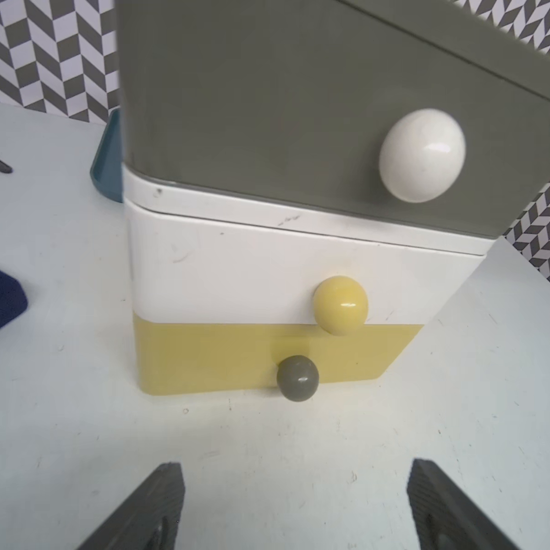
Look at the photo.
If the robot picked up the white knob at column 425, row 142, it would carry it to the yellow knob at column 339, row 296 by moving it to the left in the frame.
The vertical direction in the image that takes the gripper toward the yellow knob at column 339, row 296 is up.
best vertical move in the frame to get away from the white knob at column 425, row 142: down
